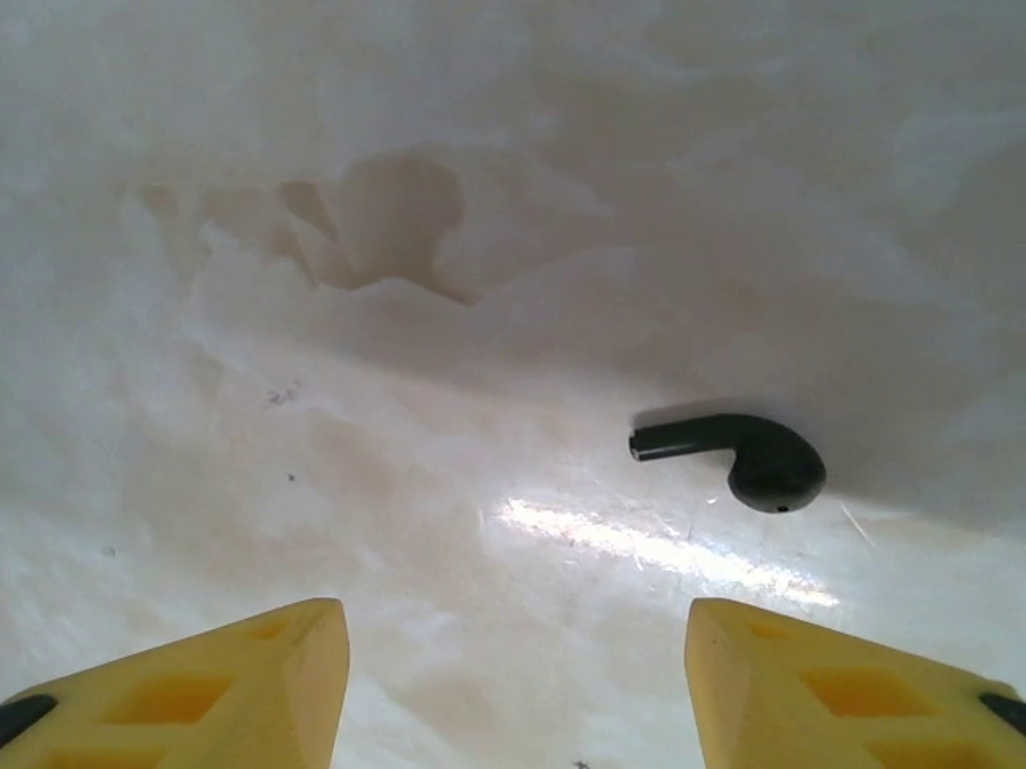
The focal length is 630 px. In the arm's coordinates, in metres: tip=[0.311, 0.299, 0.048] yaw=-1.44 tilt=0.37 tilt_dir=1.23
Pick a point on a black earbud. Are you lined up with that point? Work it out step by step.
Black earbud: pixel (778, 473)
Going straight down, the gripper lands at: (577, 514)
Gap right in the picture: about 0.036 m
Gap up in the picture: about 0.015 m
Picture right, in the arm's axes = (cos(yaw), sin(yaw)) = (cos(-1.44), sin(-1.44)) = (0.130, -0.991)
Picture up, in the arm's axes = (-sin(yaw), cos(yaw)) = (0.991, 0.130)
Move = gap right * picture right + gap up * picture up = 0.036 * (0.130, -0.991) + 0.015 * (0.991, 0.130) = (0.020, -0.034) m
New position = tip + move = (0.311, 0.299) + (0.020, -0.034) = (0.331, 0.265) m
Distance to move = sqrt(0.020^2 + (-0.034)^2) = 0.039 m
Lined up (within 0.02 m)? 0.039 >= 0.02, so no
